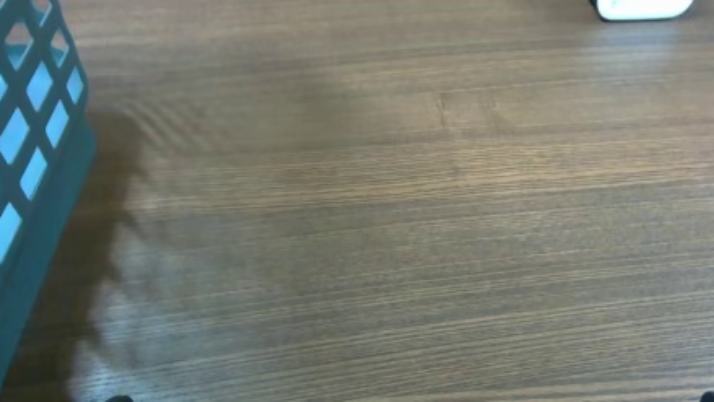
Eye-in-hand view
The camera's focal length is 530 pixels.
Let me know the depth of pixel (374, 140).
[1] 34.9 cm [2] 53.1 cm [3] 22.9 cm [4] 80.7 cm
1
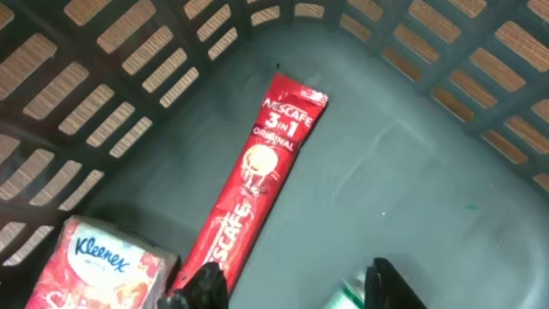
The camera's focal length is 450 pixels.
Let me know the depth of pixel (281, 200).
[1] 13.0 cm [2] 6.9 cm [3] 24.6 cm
3
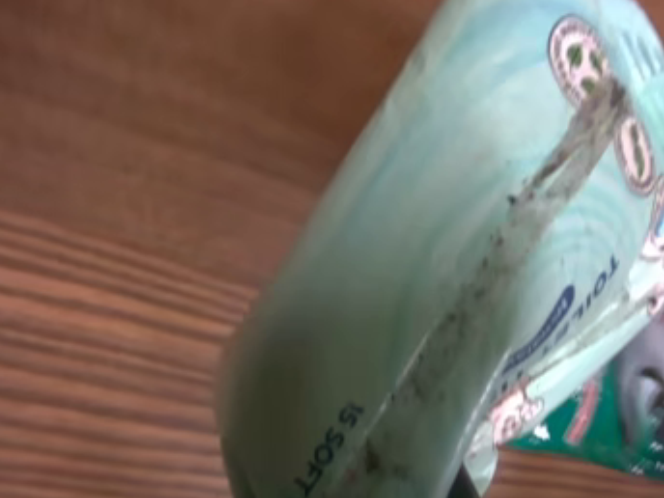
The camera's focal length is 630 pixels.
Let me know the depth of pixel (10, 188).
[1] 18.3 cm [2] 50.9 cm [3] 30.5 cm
1
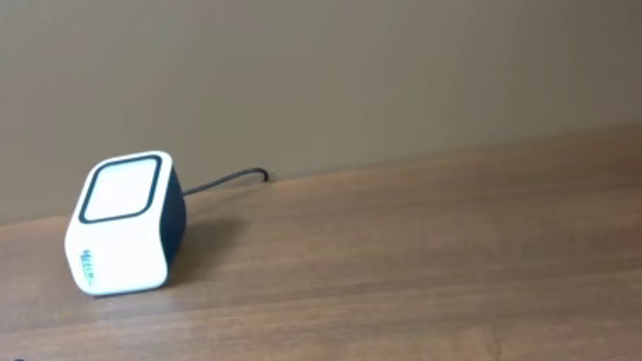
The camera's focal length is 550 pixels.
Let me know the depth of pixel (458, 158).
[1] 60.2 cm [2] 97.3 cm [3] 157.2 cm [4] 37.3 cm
1
